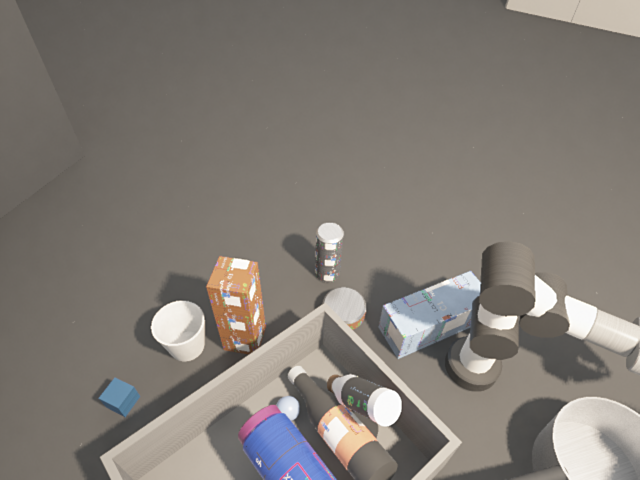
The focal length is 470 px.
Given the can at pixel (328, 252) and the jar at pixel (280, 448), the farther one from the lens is the can.
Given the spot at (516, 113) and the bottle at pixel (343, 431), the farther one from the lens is the spot at (516, 113).
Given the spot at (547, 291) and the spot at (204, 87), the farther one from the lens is the spot at (204, 87).
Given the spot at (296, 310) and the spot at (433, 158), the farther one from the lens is the spot at (433, 158).
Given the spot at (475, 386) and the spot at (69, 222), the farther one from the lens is the spot at (69, 222).
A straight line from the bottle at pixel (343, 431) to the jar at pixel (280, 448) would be 10.5 centimetres long.
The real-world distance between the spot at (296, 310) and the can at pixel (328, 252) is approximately 13.7 centimetres.
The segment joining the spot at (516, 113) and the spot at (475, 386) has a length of 92.6 centimetres.
